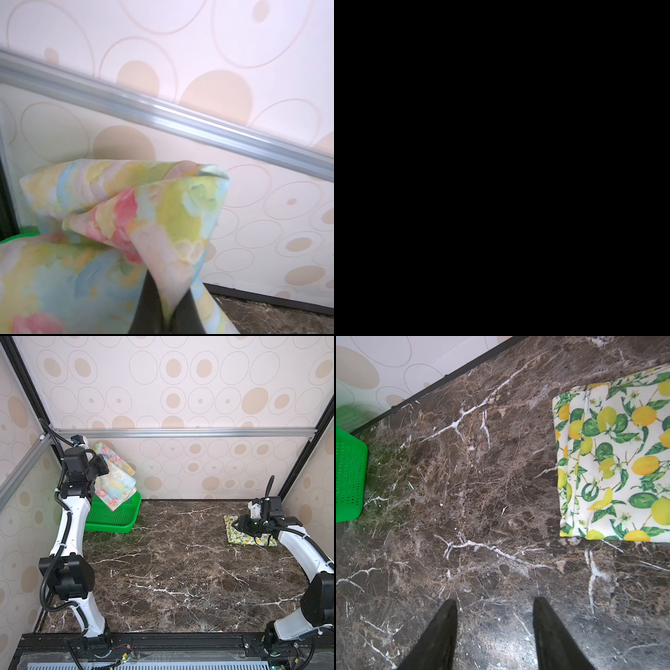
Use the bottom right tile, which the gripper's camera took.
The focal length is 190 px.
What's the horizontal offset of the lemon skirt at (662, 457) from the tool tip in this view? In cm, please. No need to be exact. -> Right: 18 centimeters
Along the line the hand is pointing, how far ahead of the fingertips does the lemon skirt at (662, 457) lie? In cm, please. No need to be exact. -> 13 centimeters
